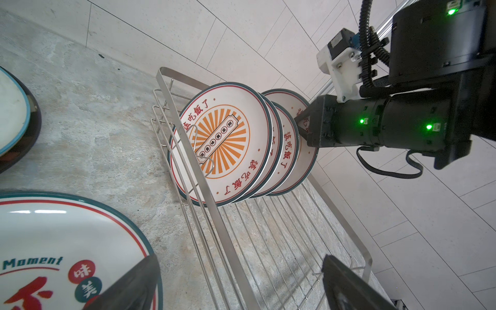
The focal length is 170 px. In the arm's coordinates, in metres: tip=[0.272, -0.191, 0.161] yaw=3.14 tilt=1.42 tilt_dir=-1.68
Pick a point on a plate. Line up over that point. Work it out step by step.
Plate: at (71, 246)
Spot straight below the gripper: below the picture
Gap right in the picture ≈ -0.094 m
Gap up in the picture ≈ 0.043 m
Picture right, in the arm's axes = (cos(yaw), sin(yaw)) = (cos(3.14), sin(3.14)) = (-1.000, 0.002)
Picture up, in the arm's axes = (-sin(yaw), cos(yaw)) = (-0.002, -1.000)
Move = gap right · picture right + gap up · picture up = -0.094 · (-1.000, 0.002) + 0.043 · (-0.002, -1.000) = (0.094, -0.043) m
Target = tip + move = (0.272, -0.191) + (0.094, -0.043) = (0.366, -0.234) m
Length of the move = √(0.094² + (-0.043)²) = 0.103 m
Lined up to begin with (within 0.02 m)? 0.103 ≥ 0.02, so no
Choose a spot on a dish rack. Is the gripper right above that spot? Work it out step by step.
Dish rack: at (262, 240)
Spot straight below the gripper: below the picture
Gap right in the picture ≈ 0.166 m
Gap up in the picture ≈ 0.141 m
Picture right, in the arm's axes = (cos(yaw), sin(yaw)) = (cos(3.14), sin(3.14)) = (-1.000, 0.002)
Picture up, in the arm's axes = (-sin(yaw), cos(yaw)) = (-0.002, -1.000)
Move = gap right · picture right + gap up · picture up = 0.166 · (-1.000, 0.002) + 0.141 · (-0.002, -1.000) = (-0.166, -0.141) m
Target = tip + move = (0.272, -0.191) + (-0.166, -0.141) = (0.106, -0.332) m
Length of the move = √((-0.166)² + (-0.141)²) = 0.218 m
Lined up (within 0.02 m)? 0.218 ≥ 0.02, so no
